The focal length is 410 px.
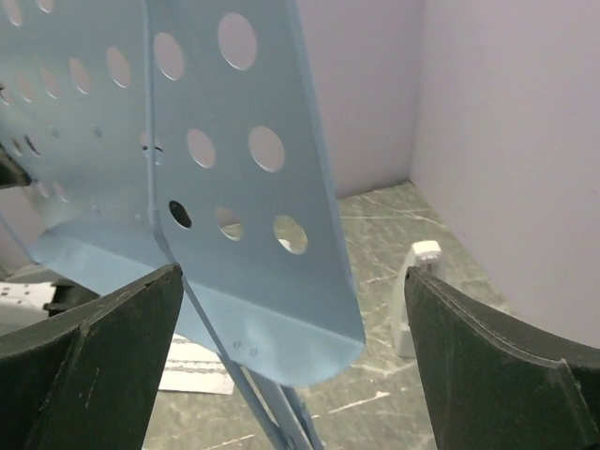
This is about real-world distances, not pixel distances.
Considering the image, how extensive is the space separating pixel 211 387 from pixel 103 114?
1.793ft

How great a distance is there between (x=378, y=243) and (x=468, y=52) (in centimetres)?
40.8

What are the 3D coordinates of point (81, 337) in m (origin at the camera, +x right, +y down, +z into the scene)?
(-0.045, 0.023, 0.085)

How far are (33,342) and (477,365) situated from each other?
0.293ft

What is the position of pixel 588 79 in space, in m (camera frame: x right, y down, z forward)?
(0.354, -0.179, 0.487)

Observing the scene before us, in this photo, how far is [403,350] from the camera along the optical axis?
67.0 centimetres

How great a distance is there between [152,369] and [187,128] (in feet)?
0.366

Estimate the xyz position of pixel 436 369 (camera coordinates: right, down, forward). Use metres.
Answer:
(0.038, 0.040, 0.113)

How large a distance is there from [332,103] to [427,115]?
216mm

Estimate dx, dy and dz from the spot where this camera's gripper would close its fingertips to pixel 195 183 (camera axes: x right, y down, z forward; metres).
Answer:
(-0.051, -0.040, 0.061)

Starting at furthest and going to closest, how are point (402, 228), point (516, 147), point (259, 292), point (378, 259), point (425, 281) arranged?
point (402, 228)
point (378, 259)
point (516, 147)
point (259, 292)
point (425, 281)

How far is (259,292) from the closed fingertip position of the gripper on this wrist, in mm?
83

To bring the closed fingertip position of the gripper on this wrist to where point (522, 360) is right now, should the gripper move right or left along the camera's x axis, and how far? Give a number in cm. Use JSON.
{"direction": "right", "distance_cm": 4.1}

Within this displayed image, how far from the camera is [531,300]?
0.678 meters

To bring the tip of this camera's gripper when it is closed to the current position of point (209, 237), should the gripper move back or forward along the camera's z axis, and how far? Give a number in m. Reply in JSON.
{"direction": "forward", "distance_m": 0.080}

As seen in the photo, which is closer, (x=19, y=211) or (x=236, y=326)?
(x=236, y=326)

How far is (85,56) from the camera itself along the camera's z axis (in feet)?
0.719

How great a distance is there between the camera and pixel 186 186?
0.715 feet

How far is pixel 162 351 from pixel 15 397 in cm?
6.7

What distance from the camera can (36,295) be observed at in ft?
2.110

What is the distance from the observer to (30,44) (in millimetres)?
248

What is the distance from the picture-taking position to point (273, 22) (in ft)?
0.435

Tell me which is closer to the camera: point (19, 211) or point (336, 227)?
point (336, 227)

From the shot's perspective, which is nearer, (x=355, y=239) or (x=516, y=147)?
(x=516, y=147)

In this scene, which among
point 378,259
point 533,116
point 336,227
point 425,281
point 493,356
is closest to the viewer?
point 493,356

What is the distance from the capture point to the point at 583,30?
48.0 cm

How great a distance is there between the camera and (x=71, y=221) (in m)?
0.374
